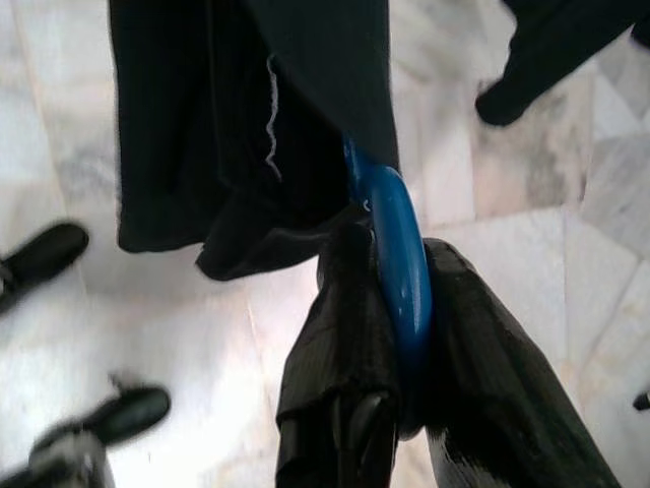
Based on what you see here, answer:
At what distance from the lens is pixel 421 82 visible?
865 mm

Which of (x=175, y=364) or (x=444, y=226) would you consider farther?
(x=444, y=226)

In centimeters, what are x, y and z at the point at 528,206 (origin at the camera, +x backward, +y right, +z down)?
(-88.9, 43.8, -7.1)

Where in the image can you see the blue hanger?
(396, 245)

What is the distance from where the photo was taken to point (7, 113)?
665mm

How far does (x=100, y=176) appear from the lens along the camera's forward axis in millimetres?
682

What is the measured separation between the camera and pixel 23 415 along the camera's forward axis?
0.595m

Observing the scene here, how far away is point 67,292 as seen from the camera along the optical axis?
63.3 centimetres

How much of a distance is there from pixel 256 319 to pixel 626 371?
32.27 inches

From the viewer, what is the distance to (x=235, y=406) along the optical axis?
2.211ft

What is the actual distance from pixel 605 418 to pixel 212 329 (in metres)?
0.845

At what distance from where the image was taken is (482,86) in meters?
0.904

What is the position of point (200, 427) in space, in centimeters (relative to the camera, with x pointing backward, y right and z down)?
(-65.2, -20.2, 29.9)

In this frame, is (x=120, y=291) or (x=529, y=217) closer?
(x=120, y=291)

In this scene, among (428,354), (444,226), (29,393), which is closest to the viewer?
(428,354)

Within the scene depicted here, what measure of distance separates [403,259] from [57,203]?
73.8 centimetres

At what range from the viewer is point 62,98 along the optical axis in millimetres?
689

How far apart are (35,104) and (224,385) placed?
0.565 metres
